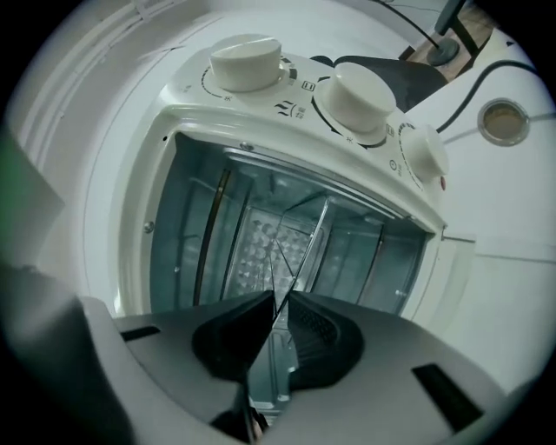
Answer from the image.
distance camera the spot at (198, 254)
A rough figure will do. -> 0.12 metres
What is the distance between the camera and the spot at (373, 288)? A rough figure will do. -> 0.14 metres
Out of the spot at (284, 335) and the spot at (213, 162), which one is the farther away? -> the spot at (284, 335)
